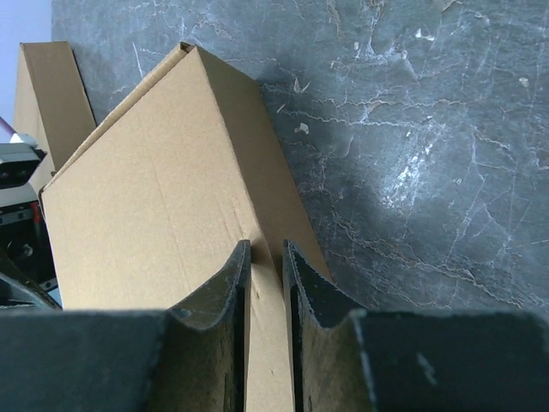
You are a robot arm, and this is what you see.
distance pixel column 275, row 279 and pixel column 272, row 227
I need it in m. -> roughly 0.025 m
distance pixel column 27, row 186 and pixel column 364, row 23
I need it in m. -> roughly 0.360 m
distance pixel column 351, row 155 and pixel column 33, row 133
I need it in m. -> roughly 0.479 m
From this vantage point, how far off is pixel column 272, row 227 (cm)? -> 16.0 cm, roughly.
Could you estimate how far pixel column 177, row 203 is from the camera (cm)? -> Close to 17.8 cm.
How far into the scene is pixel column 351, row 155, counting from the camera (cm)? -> Roughly 17.7 cm.
